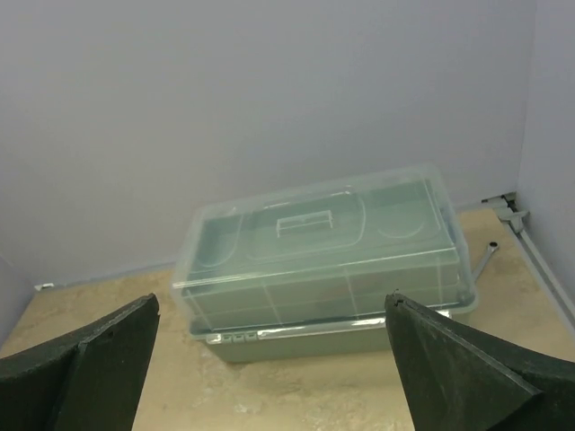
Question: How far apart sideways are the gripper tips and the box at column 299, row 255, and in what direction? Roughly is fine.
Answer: Right 33 millimetres.

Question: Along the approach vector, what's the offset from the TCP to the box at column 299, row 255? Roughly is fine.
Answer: 242 millimetres.

